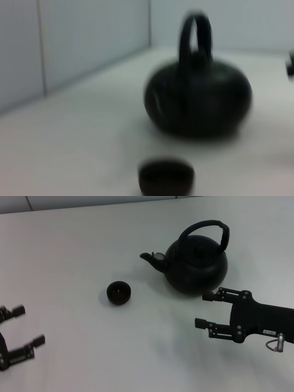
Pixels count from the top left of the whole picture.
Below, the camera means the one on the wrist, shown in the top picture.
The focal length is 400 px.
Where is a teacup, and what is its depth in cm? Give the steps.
Pixel: (167, 181)
Edges: (139, 182), (193, 182)
Size in the image = 193 - 139 = 54 px
True size ≈ 4.8 cm
Distance from the camera = focal length * true size / size in the image = 400 * 4.8 / 54 = 35.6 cm
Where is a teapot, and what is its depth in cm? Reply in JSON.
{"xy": [198, 99], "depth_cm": 45.9}
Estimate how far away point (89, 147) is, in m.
0.489
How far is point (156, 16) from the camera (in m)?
1.002
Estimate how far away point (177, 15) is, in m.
0.976
